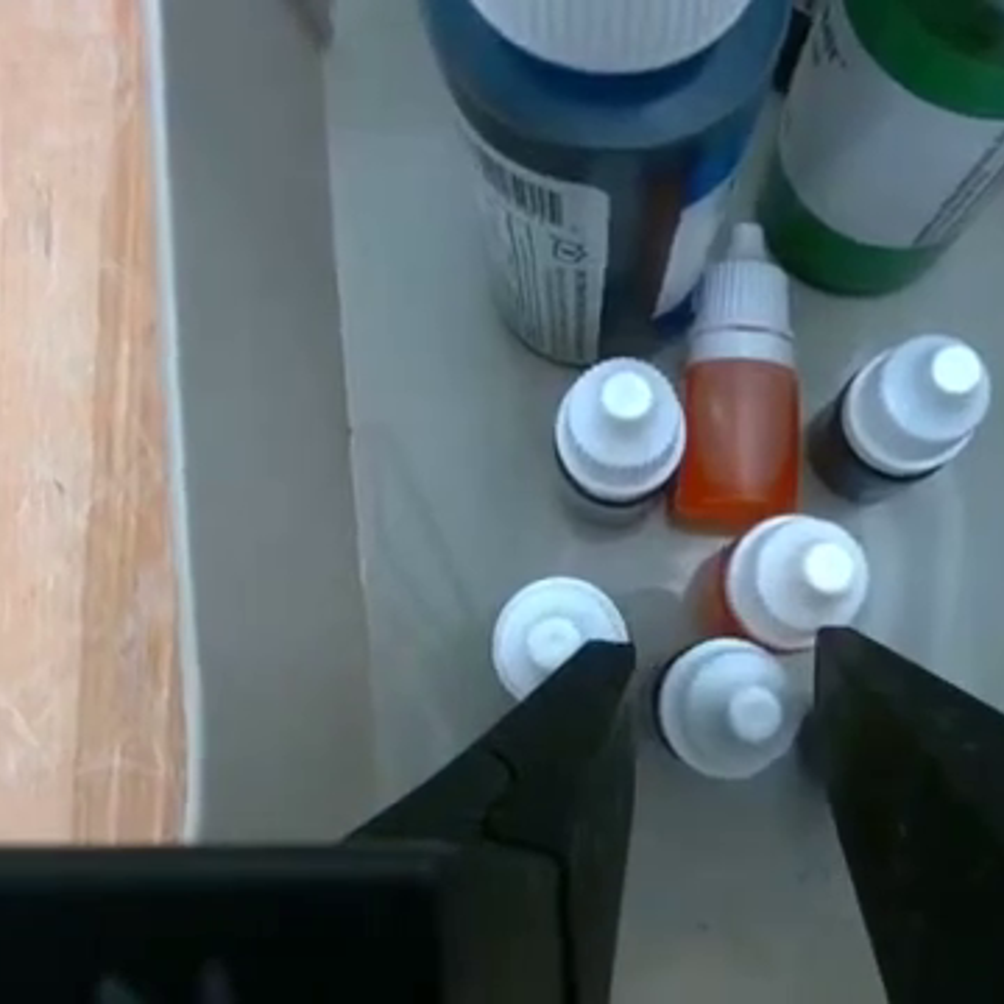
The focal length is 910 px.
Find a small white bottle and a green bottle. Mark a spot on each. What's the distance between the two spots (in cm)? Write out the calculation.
Small white bottle: pixel (732, 709), depth ≈ 11.4 cm
Green bottle: pixel (935, 85), depth ≈ 9.8 cm
Difference in the image plane ≈ 7.4 cm
Depth difference = 11.4 - 9.8 = 1.6 cm
Total distance = √(difference in the image plane² + depth difference²) = √(7.4² + 1.6²) = 7.6 cm
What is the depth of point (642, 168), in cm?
8.5
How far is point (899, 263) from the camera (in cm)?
14.2
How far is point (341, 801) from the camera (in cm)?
12.8
